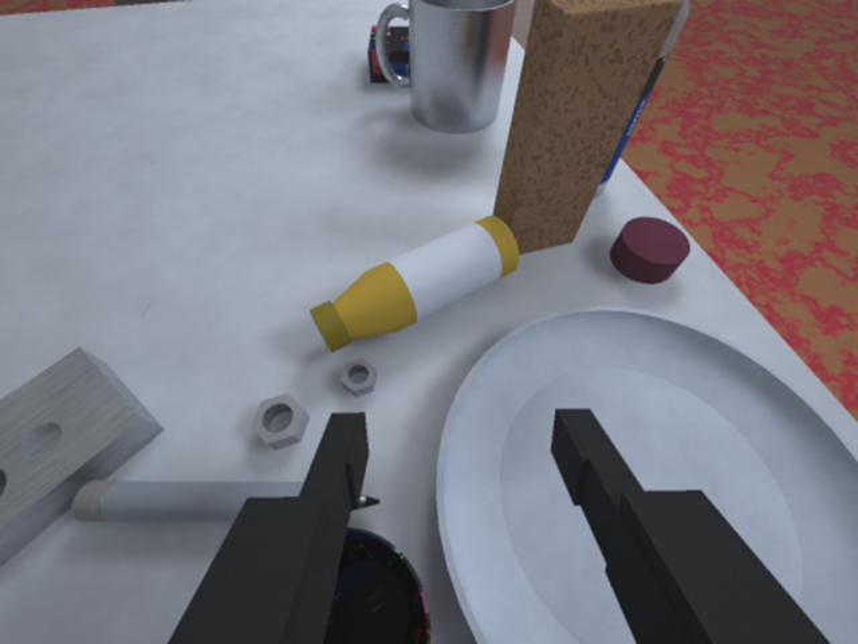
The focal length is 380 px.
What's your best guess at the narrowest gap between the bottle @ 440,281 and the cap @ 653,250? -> 83 mm.
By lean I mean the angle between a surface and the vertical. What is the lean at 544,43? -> 0°.
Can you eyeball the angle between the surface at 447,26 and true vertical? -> 0°.
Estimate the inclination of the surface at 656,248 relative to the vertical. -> 90°.
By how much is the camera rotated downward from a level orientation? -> 57°.
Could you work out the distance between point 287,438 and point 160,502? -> 62 mm.
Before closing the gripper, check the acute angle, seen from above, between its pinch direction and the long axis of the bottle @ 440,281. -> 32°.
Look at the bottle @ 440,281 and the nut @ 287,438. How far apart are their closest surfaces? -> 34 mm.
